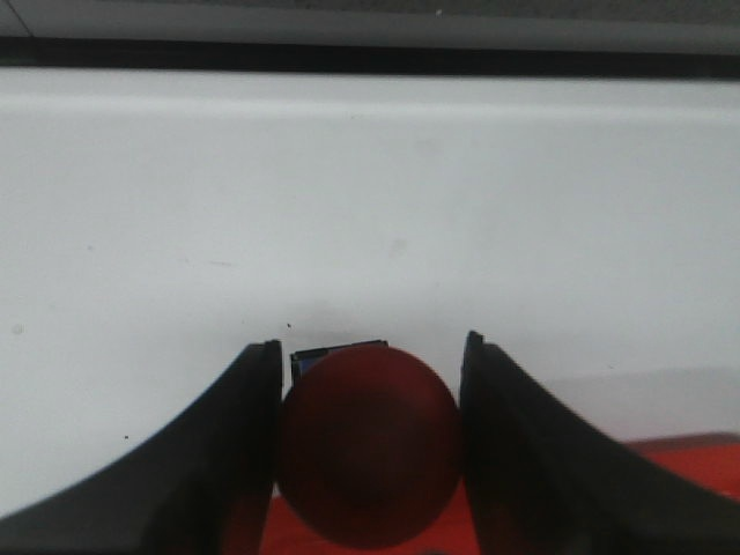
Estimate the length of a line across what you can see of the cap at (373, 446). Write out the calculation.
Actual size ~ 3.5 cm
Opposite edges: (279, 446), (460, 446)
Size in pixels = 460 - 279 = 181 px
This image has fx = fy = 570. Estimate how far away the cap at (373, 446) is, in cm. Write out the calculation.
Depth = focal length * actual size / size in pixels = 570 * 3.5 / 181 = 11.0 cm
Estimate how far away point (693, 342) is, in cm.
27.4
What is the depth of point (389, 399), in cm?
10.8
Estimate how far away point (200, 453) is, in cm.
7.6
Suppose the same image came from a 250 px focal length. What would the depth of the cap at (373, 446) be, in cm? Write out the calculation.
Depth = focal length * actual size / size in pixels = 250 * 3.5 / 181 = 4.8 cm
